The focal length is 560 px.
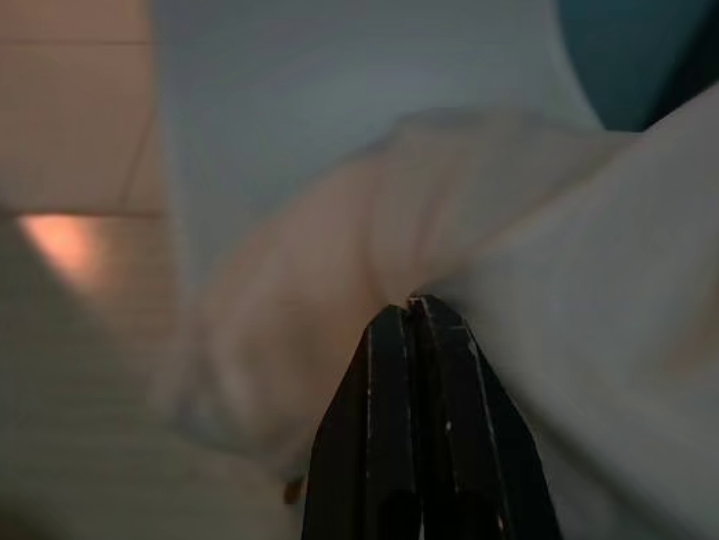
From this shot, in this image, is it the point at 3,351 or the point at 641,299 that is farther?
the point at 3,351

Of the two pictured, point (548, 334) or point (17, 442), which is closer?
point (548, 334)

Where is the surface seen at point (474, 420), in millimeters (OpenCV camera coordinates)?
(15, 20, 74)

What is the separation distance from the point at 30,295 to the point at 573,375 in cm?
97.0

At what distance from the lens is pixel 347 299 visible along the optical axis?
0.430 ft

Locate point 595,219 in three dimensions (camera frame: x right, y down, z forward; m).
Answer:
(0.049, -0.010, 0.114)

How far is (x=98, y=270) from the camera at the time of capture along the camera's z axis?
0.90 metres

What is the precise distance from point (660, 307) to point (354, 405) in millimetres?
71

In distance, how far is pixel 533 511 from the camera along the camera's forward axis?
0.215ft

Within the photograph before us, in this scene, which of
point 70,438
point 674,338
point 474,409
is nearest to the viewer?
point 474,409

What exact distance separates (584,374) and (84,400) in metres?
0.88

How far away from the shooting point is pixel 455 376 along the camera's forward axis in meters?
0.08

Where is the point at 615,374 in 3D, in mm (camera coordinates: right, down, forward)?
(48, 19, 104)

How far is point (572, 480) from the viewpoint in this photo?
10.2 centimetres

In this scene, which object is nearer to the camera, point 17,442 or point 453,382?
point 453,382

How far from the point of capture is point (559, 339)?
10.4 centimetres

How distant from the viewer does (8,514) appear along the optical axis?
817 millimetres

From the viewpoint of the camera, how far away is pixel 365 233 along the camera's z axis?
14.1 centimetres

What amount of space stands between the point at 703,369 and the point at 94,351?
2.892ft

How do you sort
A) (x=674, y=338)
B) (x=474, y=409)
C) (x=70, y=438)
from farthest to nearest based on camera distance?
(x=70, y=438) → (x=674, y=338) → (x=474, y=409)

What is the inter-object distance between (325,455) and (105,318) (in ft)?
2.89

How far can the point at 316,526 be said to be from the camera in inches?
2.68

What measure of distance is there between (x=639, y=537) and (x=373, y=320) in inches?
2.46
